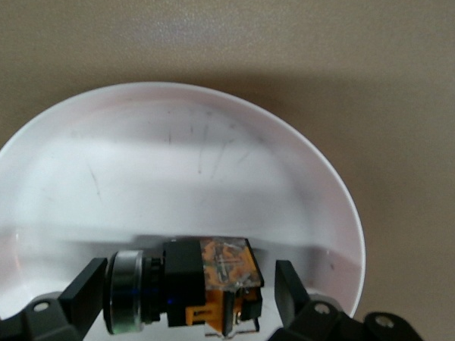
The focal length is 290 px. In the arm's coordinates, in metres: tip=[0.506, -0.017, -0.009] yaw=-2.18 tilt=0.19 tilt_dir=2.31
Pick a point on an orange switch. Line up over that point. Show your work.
Orange switch: pixel (197, 285)
Going straight down, the gripper lands at: (194, 268)
Error right in the picture ≈ 0.005 m
Error up in the picture ≈ 0.019 m, after correcting for the viewing angle (in raw pixels, the point is below the landing spot)
Picture right, in the arm's axes = (cos(yaw), sin(yaw)) = (cos(-2.18), sin(-2.18)) = (-0.572, -0.820)
Picture up, in the arm's axes = (-sin(yaw), cos(yaw)) = (0.820, -0.572)
Move = error right · picture right + error up · picture up = 0.005 · (-0.572, -0.820) + 0.019 · (0.820, -0.572) = (0.013, -0.015) m
Target = tip + move = (0.506, -0.017) + (0.013, -0.015) = (0.519, -0.032) m
Distance to move = √(0.013² + (-0.015)²) = 0.01985 m
Lined up already (within 0.02 m)? 0.01985 < 0.02, so yes
